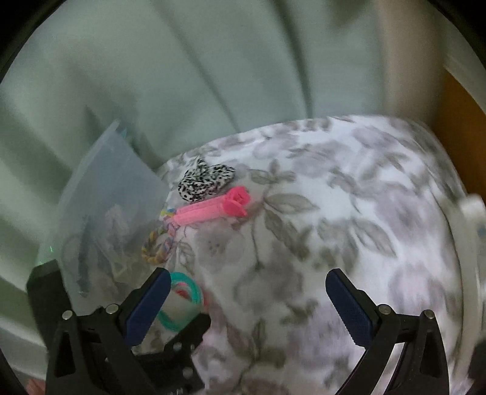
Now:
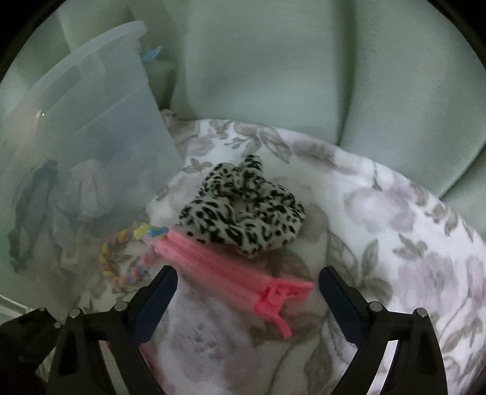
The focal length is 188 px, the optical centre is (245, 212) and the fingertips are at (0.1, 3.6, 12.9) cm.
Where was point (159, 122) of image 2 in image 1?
[147, 168]
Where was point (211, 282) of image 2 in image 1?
[202, 212]
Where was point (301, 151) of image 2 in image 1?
[224, 146]
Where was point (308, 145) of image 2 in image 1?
[225, 141]
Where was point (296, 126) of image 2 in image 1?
[216, 136]
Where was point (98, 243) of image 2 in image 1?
[136, 254]
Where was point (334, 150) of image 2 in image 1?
[238, 135]
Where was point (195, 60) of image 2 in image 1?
[149, 128]
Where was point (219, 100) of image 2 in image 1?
[172, 143]
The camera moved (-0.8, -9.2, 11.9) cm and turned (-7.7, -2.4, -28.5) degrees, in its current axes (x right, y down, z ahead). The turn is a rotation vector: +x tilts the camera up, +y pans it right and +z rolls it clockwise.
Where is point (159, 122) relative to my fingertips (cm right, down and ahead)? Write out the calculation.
In image 1: (147, 168)
Lens distortion: large, but it has little effect on this depth
With the camera's turn undone = (147, 168) rotated by (7.7, 2.4, 28.5) degrees = (191, 100)
Parallax in x = 191 - 159 = 32 px
Pixels from centre = 191 - 245 = -54 px
Depth = (focal length · move right - pixels from centre · move ahead) / parallax = (188 · (-0.8) - (-54) · 11.9) / 32 = (-150.4 - (-642.6)) / 32 = 492.2 / 32 = 15.4 cm
Right of the camera ≈ -8.4 cm
Down from the camera ≈ -8.9 cm
Offset = (right, down, depth) - fingertips = (-8.4, -8.9, 15.4) - (0.1, 3.6, 12.9) = (-8.5, -12.5, 2.5) cm
Between the fingers? no
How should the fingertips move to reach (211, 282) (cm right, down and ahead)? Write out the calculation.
In image 1: (202, 212)
Lens distortion: small
With the camera's turn undone = (202, 212) rotated by (7.7, 2.4, 28.5) degrees = (221, 169)
Parallax in y = 169 - 282 = -113 px
Pixels from centre = 169 - 212 = -43 px
Depth = (focal length · move down - pixels from centre · move ahead) / parallax = (188 · (-9.2) - (-43) · 11.9) / (-113) = (-1729.6 - (-511.7)) / (-113) = -1217.9 / (-113) = 10.8 cm
Right of the camera ≈ -2.0 cm
Down from the camera ≈ 4.2 cm
Offset = (right, down, depth) - fingertips = (-2.0, 4.2, 10.8) - (0.1, 3.6, 12.9) = (-2.1, 0.6, -2.1) cm
Between the fingers? maybe
